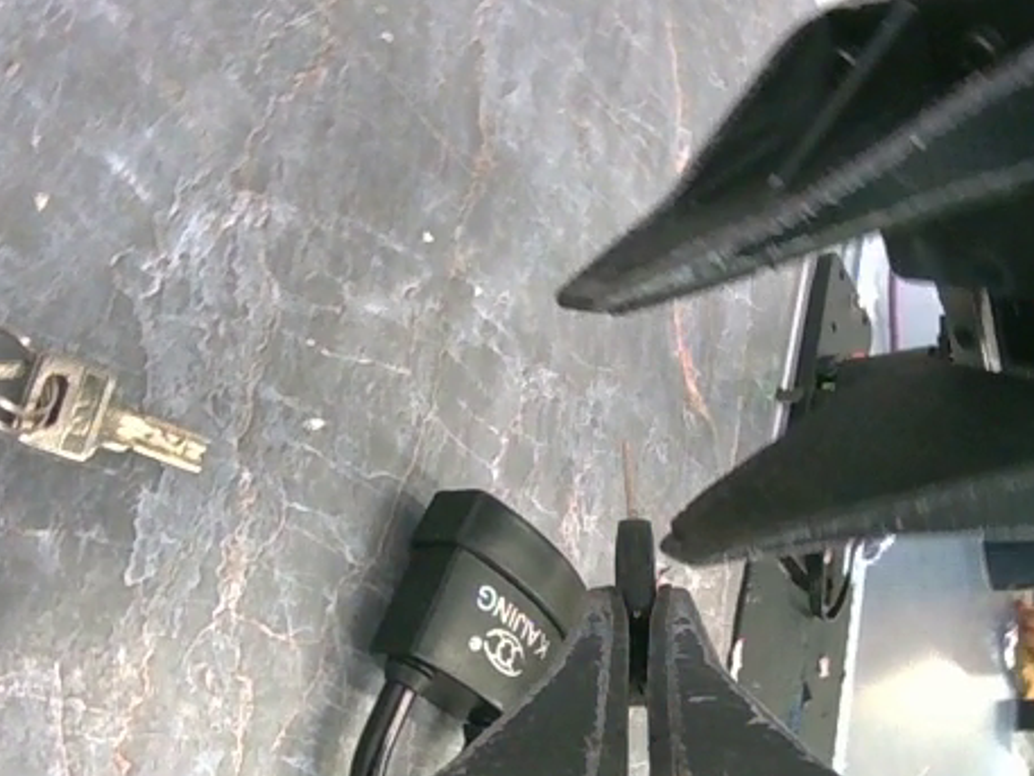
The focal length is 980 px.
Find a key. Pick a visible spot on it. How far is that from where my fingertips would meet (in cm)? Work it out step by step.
Where the fingertips would meet: at (641, 605), depth ≈ 14.9 cm
Key: at (75, 424), depth ≈ 18.9 cm
Forward = object depth - fingertip depth = 18.9 - 14.9 = 4.0 cm
Right of the fingertips ≈ -11.0 cm
Down from the fingertips ≈ -3.0 cm
Distance = √(forward² + right² + down²) = √(4.0² + (-11.0)² + (-3.0)²) = 12.1 cm
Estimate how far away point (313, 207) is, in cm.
24.8
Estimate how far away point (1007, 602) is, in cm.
88.4
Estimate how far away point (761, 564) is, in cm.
45.5
